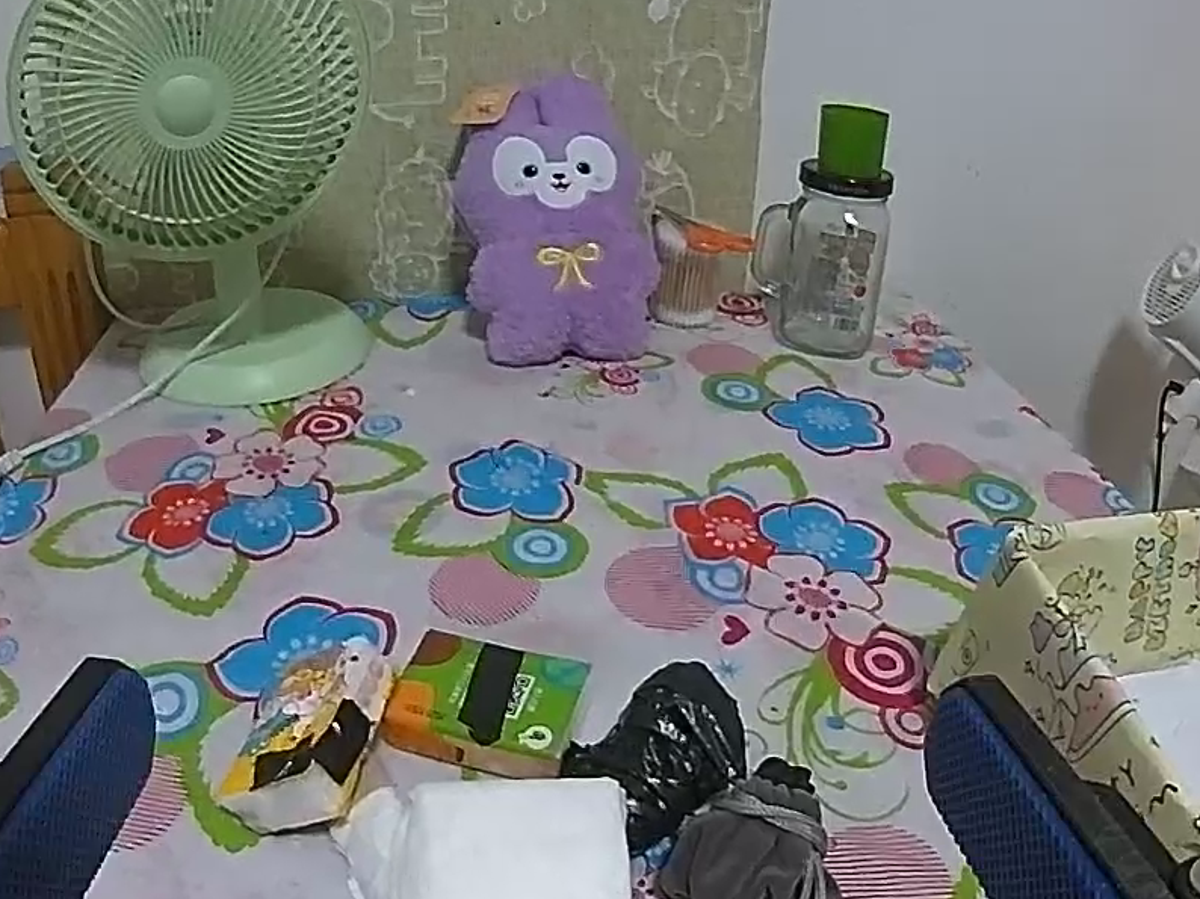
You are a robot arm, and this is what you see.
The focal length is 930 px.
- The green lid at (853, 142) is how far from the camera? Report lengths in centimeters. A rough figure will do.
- 64 cm from the camera.
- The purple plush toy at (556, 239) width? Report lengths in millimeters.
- Best guess: 137 mm.
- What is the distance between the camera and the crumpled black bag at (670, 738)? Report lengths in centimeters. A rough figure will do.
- The camera is 32 cm from the crumpled black bag at (670, 738).
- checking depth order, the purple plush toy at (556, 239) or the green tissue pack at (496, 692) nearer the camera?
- That would be the green tissue pack.
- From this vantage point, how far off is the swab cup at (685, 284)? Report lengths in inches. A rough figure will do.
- Maybe 29 in.
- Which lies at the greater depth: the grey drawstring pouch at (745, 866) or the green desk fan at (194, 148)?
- The green desk fan is farther.
